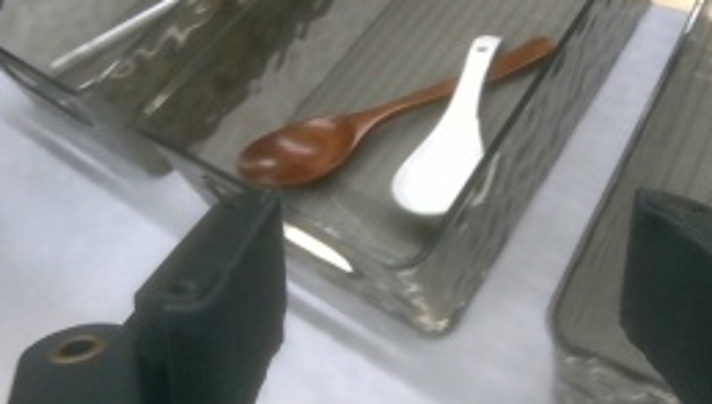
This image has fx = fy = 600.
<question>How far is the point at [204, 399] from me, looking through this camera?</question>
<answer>Looks like 70 mm.</answer>
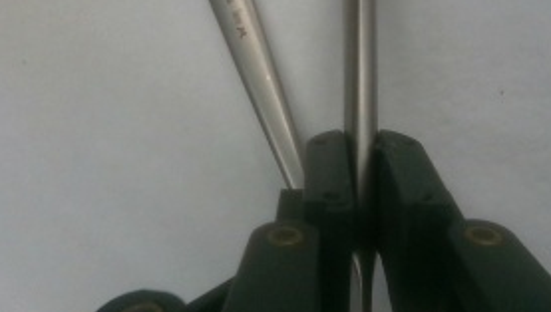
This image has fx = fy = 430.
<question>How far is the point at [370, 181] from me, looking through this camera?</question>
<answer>Looks like 91 mm.</answer>
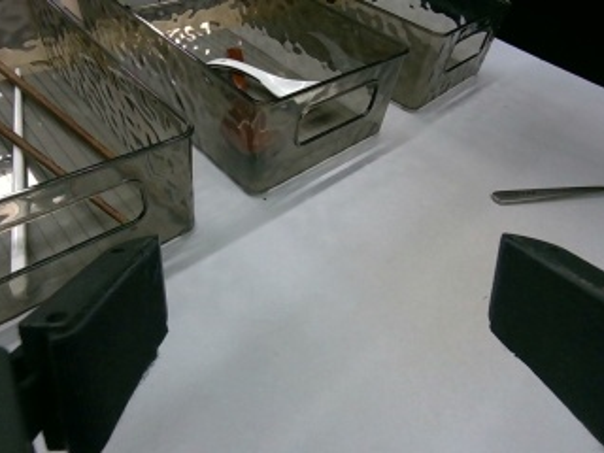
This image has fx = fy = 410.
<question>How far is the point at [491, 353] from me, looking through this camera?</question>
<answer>Looks like 236 mm.</answer>
